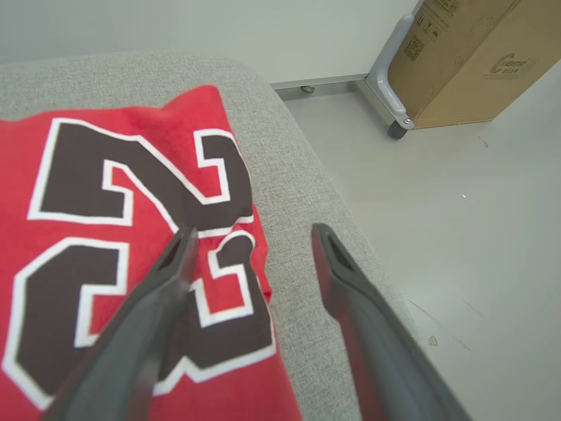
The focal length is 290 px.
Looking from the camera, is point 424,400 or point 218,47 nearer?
point 424,400

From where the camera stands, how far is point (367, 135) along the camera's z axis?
28.66 inches

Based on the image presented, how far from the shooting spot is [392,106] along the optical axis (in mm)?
775

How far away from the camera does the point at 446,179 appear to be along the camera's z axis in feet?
2.330

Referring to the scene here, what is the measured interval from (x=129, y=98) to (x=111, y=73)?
1.25 inches

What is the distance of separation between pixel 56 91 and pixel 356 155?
61.3cm

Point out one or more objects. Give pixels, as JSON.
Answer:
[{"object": "cardboard box", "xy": [482, 58]}]

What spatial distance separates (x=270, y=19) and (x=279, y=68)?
0.127 meters

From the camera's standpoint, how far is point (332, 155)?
678 mm

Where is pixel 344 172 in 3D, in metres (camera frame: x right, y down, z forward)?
(0.141, -0.084, 0.662)

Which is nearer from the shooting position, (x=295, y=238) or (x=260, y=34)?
(x=295, y=238)

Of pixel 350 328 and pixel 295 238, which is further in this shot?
pixel 295 238

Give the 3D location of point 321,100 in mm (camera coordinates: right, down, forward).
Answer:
(105, -285, 755)

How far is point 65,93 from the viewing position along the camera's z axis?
7.07 inches

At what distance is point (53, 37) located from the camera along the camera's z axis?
15.77 inches

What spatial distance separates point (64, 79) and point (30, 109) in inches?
1.44

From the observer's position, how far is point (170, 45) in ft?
1.662

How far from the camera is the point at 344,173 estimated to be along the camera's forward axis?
25.99 inches
